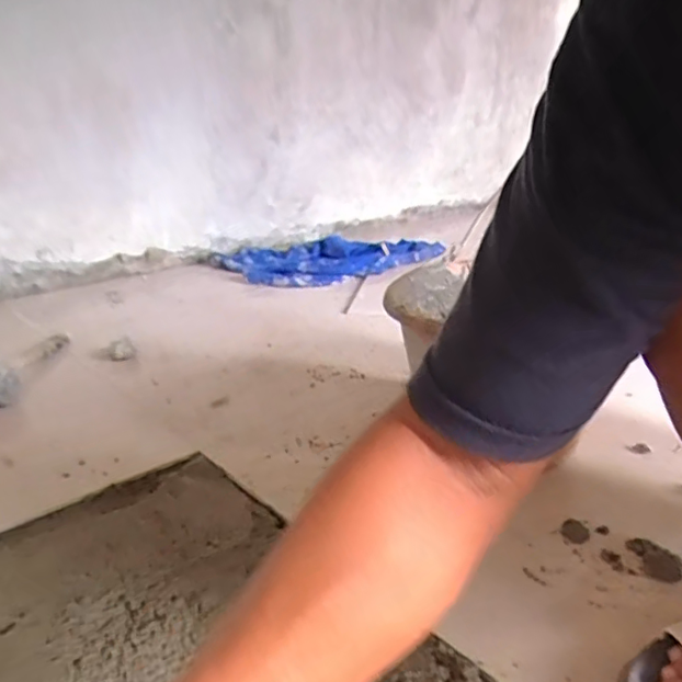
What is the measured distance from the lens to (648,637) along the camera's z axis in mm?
500

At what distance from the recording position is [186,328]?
123.1 cm

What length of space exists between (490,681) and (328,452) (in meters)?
0.34

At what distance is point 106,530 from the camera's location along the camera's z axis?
0.64 m

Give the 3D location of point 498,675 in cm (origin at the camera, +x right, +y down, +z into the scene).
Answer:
(11.6, 24.6, 46.2)

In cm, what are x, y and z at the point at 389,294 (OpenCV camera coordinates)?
(5.8, -5.5, 74.8)

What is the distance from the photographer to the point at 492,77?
2.30 metres

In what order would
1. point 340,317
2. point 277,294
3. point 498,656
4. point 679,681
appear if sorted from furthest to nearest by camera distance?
1. point 277,294
2. point 340,317
3. point 498,656
4. point 679,681

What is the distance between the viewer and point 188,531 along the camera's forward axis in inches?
24.83

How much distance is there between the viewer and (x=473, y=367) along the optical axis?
263 mm

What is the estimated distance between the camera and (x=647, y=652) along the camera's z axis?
45.4 cm

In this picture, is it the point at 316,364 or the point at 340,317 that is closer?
the point at 316,364

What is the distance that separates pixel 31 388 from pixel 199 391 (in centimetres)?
28.6

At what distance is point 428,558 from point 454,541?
15 millimetres

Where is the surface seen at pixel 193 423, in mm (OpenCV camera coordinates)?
(-197, 111, 841)

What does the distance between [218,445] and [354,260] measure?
90.6 centimetres

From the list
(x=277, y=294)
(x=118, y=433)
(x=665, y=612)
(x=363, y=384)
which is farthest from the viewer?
(x=277, y=294)

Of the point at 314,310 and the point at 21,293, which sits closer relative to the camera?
the point at 314,310

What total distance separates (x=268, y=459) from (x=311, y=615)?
50.3 cm

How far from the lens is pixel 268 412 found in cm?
87.1

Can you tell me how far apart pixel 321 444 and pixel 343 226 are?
54.95 inches

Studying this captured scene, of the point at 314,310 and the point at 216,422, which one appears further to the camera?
the point at 314,310

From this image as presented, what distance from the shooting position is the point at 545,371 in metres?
0.24
